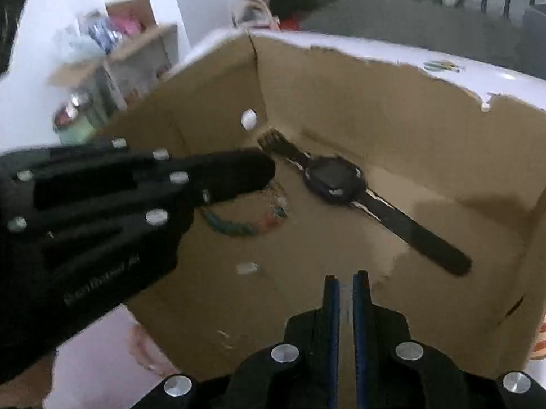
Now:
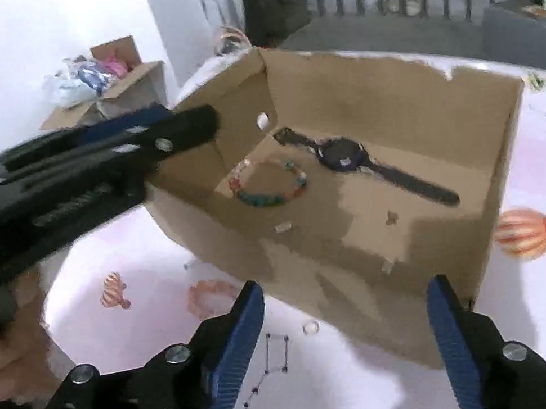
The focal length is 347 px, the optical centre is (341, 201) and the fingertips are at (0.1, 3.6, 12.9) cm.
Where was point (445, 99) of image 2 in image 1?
[475, 132]
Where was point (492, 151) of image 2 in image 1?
[526, 208]
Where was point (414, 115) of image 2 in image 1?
[431, 145]
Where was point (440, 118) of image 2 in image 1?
[466, 157]
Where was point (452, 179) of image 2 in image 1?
[466, 235]
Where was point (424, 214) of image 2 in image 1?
[424, 282]
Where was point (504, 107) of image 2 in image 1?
out of view
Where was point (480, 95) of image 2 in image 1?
[522, 137]
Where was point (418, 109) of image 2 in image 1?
[437, 138]
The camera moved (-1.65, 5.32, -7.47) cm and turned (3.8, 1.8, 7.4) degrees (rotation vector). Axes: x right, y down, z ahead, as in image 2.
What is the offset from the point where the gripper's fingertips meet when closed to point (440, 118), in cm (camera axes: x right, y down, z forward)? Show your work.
In image 1: (466, 157)
Lens distortion: small
Without the rotation = (466, 157) rotated by (-3.8, -1.8, -7.4) degrees = (448, 166)
Parallax in y = 166 - 118 = 48 px
Pixels from centre = 166 - 201 = -35 px
Depth = (focal length * move down - pixels from centre * move ahead) / parallax = (347 * 5.32 - (-35) * (-7.47)) / 48 = (1846.04 - 261.45) / 48 = 1584.59 / 48 = 33.0 cm
Right of the camera: about 9.9 cm
Down from the camera: about -8.3 cm
From the fingertips = (right, down, depth) - fingertips = (9.9, -8.3, 33.0) - (0.1, 3.6, 12.9) = (9.8, -11.9, 20.1) cm
Is that point where the fingertips would close? no
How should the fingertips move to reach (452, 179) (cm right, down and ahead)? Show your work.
In image 1: (466, 235)
Lens distortion: small
Without the rotation = (466, 235) rotated by (-3.8, -1.8, -7.4) degrees = (459, 242)
Parallax in y = 242 - 179 = 63 px
Pixels from centre = 242 - 201 = 41 px
Depth = (focal length * move down - pixels from centre * move ahead) / parallax = (347 * 5.32 - 41 * (-7.47)) / 63 = (1846.04 - (-306.27)) / 63 = 2152.31 / 63 = 34.2 cm
Right of the camera: about 11.4 cm
Down from the camera: about -2.3 cm
From the fingertips = (right, down, depth) - fingertips = (11.4, -2.3, 34.2) - (0.1, 3.6, 12.9) = (11.3, -5.9, 21.3) cm
Is that point where the fingertips would close? no
